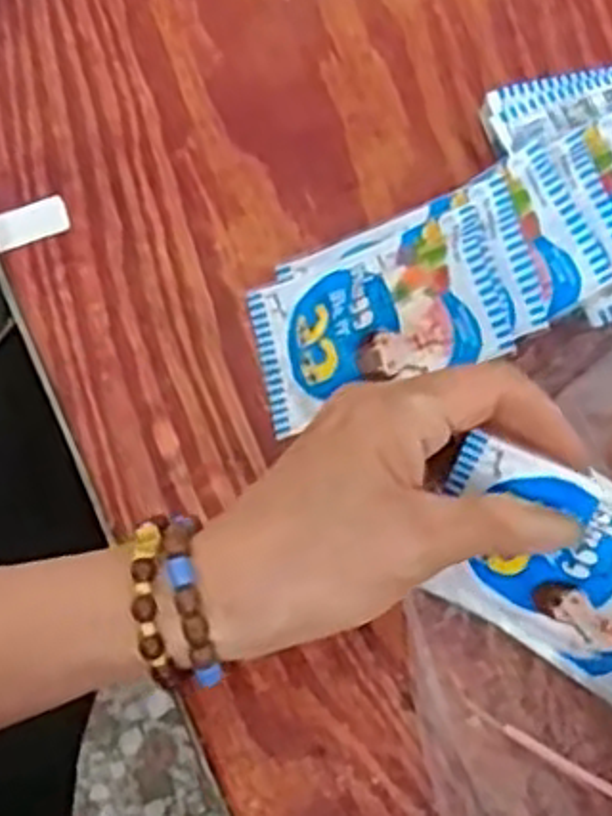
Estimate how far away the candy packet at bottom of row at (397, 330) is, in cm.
43.6
